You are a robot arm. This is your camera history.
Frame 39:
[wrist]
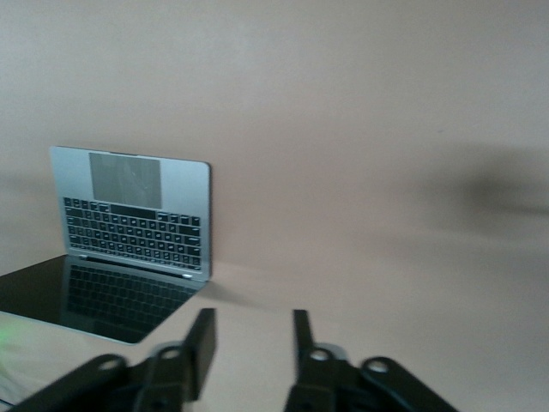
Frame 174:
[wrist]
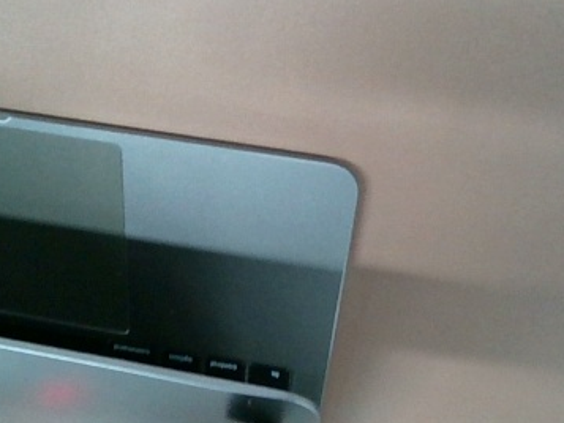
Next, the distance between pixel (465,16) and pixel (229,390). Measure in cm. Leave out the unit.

13.1

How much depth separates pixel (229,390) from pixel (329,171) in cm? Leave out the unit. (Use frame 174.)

5.0

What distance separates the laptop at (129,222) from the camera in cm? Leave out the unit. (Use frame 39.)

58.4

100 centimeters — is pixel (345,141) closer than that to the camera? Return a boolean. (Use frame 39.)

True

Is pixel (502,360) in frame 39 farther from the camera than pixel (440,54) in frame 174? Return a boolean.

True

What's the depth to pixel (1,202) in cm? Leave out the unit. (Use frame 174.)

23.6

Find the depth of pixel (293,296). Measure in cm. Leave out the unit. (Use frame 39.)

56.1

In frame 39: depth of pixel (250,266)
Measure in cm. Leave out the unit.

56.4

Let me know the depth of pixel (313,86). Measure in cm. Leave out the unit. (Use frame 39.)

45.9

